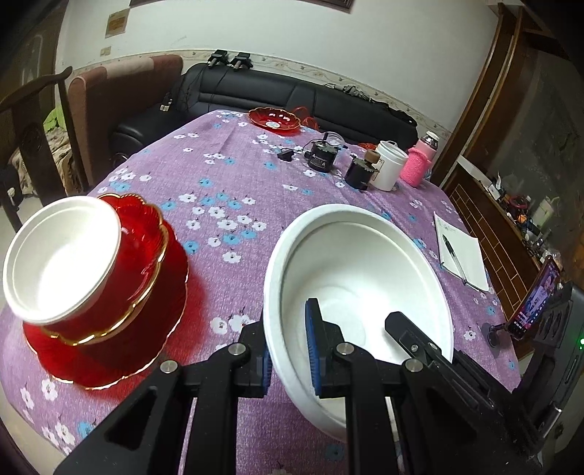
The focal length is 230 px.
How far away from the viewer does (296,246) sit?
0.410 ft

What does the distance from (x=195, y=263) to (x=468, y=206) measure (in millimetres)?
1455

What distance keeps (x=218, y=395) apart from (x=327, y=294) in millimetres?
115

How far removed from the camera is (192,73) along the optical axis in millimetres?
1127

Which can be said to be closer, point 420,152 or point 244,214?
point 244,214

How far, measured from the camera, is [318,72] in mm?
1297

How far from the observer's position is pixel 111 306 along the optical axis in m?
0.128

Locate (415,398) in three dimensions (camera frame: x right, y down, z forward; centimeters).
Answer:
(3.8, 4.7, 4.9)

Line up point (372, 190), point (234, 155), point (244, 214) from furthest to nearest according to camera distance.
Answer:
point (372, 190)
point (234, 155)
point (244, 214)

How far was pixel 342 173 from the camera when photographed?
0.513 metres

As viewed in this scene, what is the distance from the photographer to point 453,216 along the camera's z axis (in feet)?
1.878

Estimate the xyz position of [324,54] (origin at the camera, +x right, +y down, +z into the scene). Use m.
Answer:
(0.241, -1.411, 1.189)

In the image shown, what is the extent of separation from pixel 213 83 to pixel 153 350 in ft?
5.387

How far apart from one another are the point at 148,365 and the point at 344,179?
50.5 centimetres

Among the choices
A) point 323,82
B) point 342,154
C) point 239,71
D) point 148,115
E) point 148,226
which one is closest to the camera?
point 148,226

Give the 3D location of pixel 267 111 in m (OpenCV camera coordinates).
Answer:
(-0.079, -0.443, 0.644)

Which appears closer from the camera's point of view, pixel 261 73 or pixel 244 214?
pixel 244 214

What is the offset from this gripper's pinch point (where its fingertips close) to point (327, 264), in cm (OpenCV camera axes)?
(2.5, -2.2, 2.3)

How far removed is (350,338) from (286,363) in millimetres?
91

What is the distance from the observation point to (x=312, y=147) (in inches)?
18.68

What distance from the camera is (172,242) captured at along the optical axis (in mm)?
198

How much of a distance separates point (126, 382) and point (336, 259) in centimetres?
21.3

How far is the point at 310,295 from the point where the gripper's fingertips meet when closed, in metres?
0.023

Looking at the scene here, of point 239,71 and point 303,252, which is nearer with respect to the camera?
point 303,252

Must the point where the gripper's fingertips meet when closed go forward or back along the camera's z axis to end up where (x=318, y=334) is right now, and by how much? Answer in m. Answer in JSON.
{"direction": "back", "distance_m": 0.042}

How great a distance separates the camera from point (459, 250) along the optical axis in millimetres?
438

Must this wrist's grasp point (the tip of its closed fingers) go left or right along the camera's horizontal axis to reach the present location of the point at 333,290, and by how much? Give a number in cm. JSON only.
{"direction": "right", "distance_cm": 3.1}
